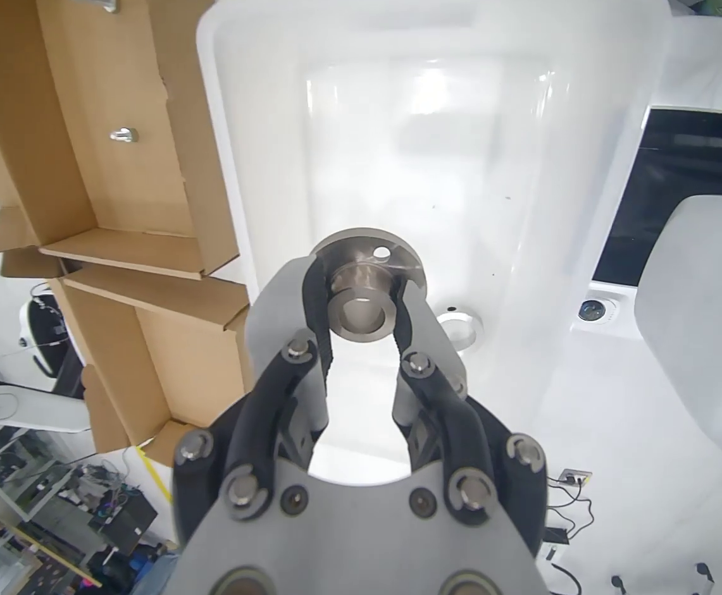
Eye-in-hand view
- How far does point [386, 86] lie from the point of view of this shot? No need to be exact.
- 0.20 meters
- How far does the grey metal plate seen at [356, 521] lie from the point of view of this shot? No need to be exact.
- 0.06 meters
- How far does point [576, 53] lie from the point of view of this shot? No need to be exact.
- 0.17 meters
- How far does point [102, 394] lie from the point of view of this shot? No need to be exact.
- 0.54 meters
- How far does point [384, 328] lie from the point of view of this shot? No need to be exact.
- 0.13 meters
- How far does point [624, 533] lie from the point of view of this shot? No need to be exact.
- 1.46 meters
